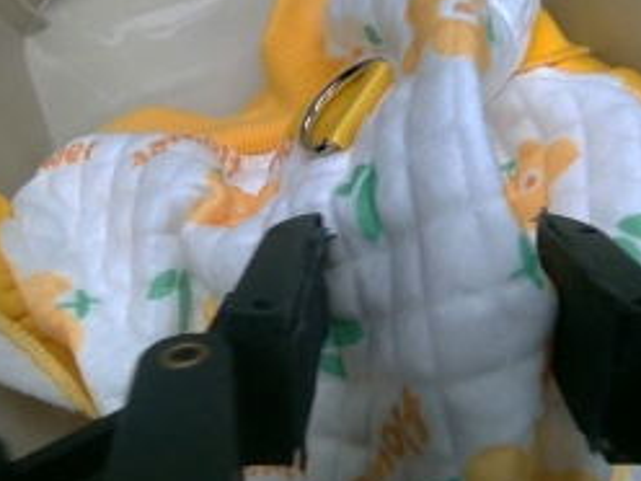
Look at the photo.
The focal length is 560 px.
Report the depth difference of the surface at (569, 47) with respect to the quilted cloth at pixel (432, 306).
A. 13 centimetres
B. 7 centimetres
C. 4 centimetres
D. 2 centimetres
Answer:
B. 7 centimetres
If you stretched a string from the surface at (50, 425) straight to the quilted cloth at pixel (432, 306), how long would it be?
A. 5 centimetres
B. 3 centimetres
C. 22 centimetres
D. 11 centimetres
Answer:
D. 11 centimetres
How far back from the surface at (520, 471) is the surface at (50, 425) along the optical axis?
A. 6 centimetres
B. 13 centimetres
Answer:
A. 6 centimetres
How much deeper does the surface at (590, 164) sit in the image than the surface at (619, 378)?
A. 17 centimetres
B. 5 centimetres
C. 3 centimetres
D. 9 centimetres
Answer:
B. 5 centimetres
